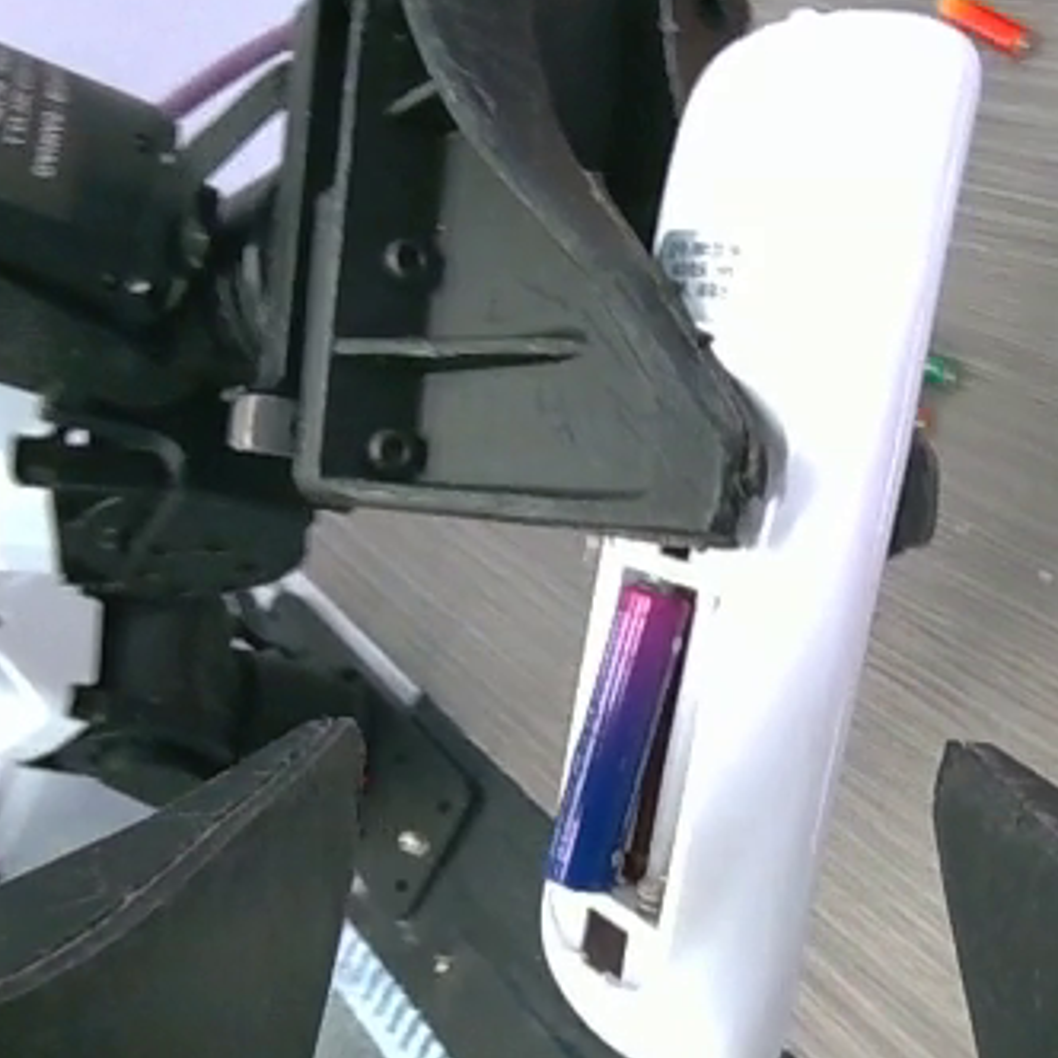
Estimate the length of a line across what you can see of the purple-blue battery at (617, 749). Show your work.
True size ≈ 4.2 cm
Opposite edges: (577, 891), (664, 588)
Apparent size = √((664 - 577)² + (891 - 588)²) = 315 px
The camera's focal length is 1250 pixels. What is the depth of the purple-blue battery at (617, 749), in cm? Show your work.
Distance = focal length · true size / apparent size = 1250 · 4.2 / 315 = 16.7 cm
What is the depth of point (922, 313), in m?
0.148
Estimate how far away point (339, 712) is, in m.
0.553
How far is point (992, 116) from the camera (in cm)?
43.5
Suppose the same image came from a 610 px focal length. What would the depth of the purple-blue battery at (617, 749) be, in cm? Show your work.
Distance = focal length · true size / apparent size = 610 · 4.2 / 315 = 8.1 cm
